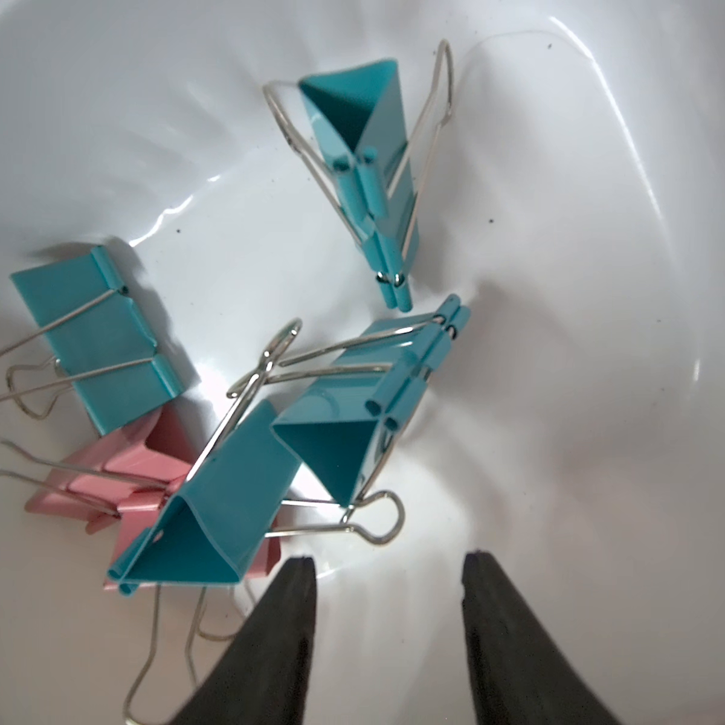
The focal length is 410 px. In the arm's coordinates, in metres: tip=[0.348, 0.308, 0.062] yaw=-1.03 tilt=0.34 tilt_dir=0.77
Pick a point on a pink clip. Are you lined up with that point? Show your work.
Pink clip: pixel (144, 449)
Where the gripper would land: (396, 492)
Offset right in the picture ≈ -0.078 m
Offset up in the picture ≈ 0.019 m
Picture right, in the arm's axes = (cos(yaw), sin(yaw)) = (cos(-1.03), sin(-1.03)) = (0.515, -0.857)
Picture up, in the arm's axes = (-sin(yaw), cos(yaw)) = (0.857, 0.515)
Move = offset right · picture right + offset up · picture up = -0.078 · (0.515, -0.857) + 0.019 · (0.857, 0.515) = (-0.024, 0.077) m
Goal = tip + move = (0.348, 0.308) + (-0.024, 0.077) = (0.324, 0.385) m
Length of the move = √((-0.024)² + 0.077²) = 0.081 m
Lined up (within 0.02 m)? 0.081 ≥ 0.02, so no
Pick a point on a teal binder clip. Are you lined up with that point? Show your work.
Teal binder clip: pixel (108, 360)
Where the gripper would land: (396, 492)
Offset right in the picture ≈ -0.090 m
Offset up in the picture ≈ 0.045 m
Picture right, in the arm's axes = (cos(yaw), sin(yaw)) = (cos(-1.03), sin(-1.03)) = (0.515, -0.857)
Picture up, in the arm's axes = (-sin(yaw), cos(yaw)) = (0.857, 0.515)
Move = offset right · picture right + offset up · picture up = -0.090 · (0.515, -0.857) + 0.045 · (0.857, 0.515) = (-0.008, 0.100) m
Goal = tip + move = (0.348, 0.308) + (-0.008, 0.100) = (0.340, 0.408) m
Length of the move = √((-0.008)² + 0.100²) = 0.100 m
Lined up (within 0.02 m)? 0.100 ≥ 0.02, so no
